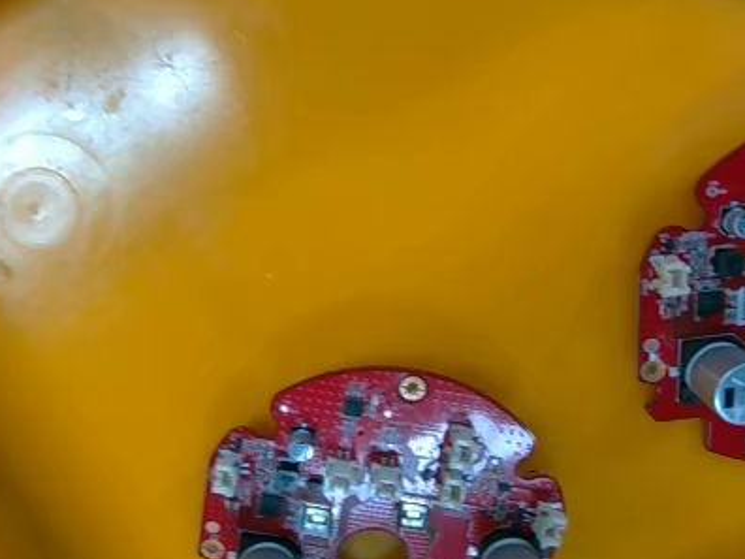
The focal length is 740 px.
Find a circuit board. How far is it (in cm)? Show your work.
Location: (441, 475)
Edges: (208, 495), (560, 542)
Size in the image = √((560 − 208)² + (542 − 495)²) = 355 px
Physical size ≈ 8.9 cm
Depth = focal length × physical size / size in the image = 740 × 8.9 / 355 = 18.6 cm
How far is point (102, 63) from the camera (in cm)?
17.9
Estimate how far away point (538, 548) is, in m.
0.19
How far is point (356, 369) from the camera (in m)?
0.18
